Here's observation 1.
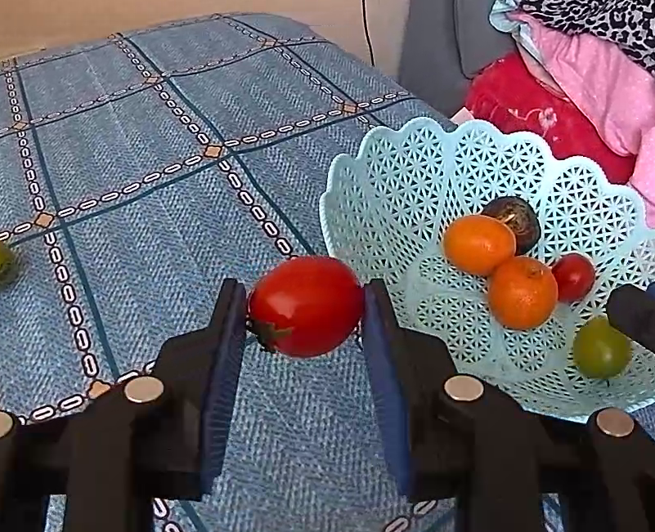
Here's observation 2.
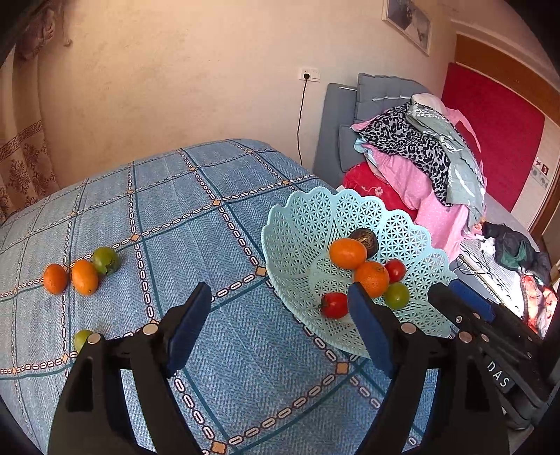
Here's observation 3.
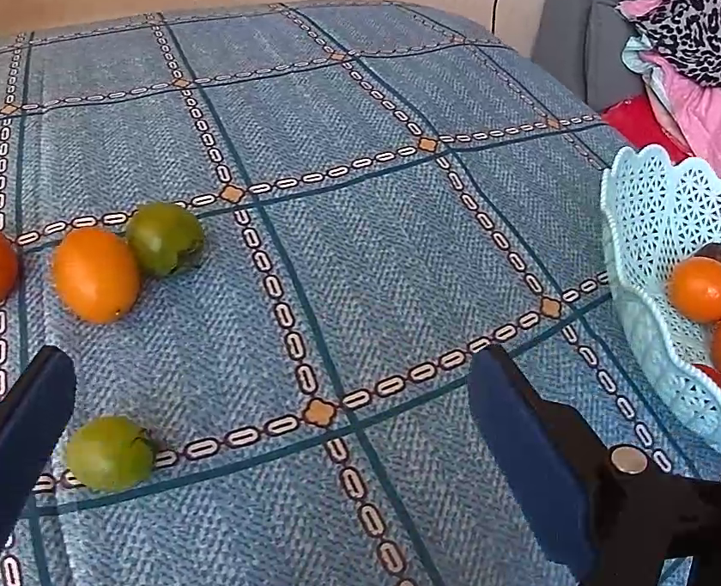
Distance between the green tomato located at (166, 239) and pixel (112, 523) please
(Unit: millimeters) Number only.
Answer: 119
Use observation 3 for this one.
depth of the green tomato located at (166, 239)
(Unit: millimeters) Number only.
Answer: 211
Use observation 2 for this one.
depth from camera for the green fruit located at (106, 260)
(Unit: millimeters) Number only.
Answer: 182
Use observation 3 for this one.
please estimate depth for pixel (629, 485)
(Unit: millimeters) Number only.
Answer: 73
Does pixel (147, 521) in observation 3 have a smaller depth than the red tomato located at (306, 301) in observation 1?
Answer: No.
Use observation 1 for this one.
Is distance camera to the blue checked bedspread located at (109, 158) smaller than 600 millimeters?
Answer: Yes.
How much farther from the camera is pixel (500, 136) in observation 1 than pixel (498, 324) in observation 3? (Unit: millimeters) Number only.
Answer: 69
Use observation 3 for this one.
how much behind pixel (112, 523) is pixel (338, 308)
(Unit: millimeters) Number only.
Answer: 80
